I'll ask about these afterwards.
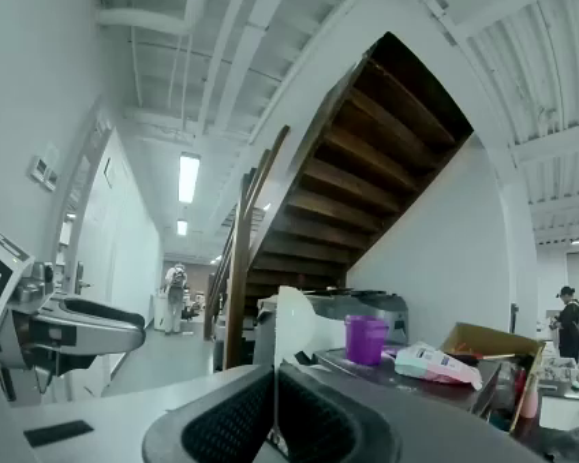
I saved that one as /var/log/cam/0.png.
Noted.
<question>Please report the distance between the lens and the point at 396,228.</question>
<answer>Approximately 209 cm</answer>
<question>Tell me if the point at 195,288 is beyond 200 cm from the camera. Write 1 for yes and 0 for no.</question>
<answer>1</answer>
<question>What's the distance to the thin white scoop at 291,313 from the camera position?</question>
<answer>Approximately 13 cm</answer>
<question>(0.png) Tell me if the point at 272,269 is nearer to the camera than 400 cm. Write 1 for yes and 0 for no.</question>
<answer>1</answer>
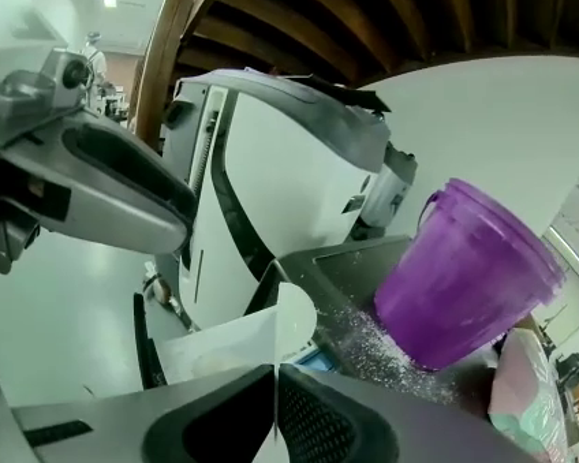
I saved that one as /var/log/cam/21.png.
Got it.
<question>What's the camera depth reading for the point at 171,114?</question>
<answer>Approximately 55 cm</answer>
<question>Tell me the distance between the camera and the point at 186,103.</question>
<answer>Approximately 52 cm</answer>
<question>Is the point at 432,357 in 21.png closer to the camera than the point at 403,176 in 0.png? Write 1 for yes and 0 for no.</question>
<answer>1</answer>
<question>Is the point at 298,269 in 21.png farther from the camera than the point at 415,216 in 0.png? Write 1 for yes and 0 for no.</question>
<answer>0</answer>
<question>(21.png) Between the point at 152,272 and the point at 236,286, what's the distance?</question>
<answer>Approximately 76 cm</answer>
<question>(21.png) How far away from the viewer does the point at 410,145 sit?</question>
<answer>Approximately 135 cm</answer>
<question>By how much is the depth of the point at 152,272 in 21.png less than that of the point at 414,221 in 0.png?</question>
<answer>94 cm</answer>
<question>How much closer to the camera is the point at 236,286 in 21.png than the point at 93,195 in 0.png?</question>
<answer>51 cm</answer>
